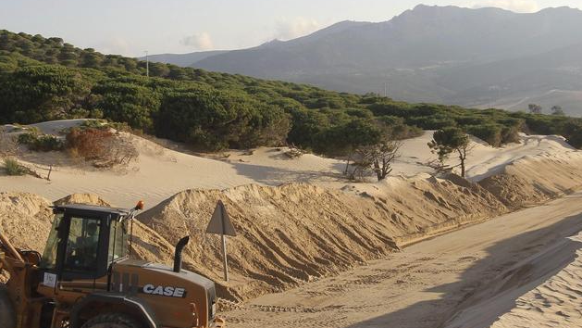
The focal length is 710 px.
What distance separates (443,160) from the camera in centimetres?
3676

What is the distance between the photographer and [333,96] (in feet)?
213

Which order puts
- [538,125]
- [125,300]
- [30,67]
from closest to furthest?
[125,300] → [30,67] → [538,125]

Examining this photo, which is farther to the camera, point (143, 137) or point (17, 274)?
point (143, 137)

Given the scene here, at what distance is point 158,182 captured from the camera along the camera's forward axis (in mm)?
22923

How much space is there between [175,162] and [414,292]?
39.5 ft

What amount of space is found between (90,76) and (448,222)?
2232 cm

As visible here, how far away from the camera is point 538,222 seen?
89.3 ft

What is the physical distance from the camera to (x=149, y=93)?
111 ft

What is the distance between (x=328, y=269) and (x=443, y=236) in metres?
7.76

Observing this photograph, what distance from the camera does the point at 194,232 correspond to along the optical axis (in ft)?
56.2

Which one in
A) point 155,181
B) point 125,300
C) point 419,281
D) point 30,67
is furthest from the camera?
point 30,67

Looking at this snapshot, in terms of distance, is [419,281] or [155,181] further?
[155,181]

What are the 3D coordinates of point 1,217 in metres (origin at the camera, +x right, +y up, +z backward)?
(-5.30, -0.95, -13.39)

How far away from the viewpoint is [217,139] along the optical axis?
31.7 m

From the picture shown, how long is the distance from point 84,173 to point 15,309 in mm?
12528

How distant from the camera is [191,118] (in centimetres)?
3169

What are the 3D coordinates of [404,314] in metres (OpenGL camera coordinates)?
(2.15, -2.81, -13.47)

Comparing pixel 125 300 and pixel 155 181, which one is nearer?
pixel 125 300

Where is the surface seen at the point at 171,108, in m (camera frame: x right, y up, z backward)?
(-5.40, 2.53, -32.36)

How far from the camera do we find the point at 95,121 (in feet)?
82.2

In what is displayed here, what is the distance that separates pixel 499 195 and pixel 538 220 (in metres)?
6.24

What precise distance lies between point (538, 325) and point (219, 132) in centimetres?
2458
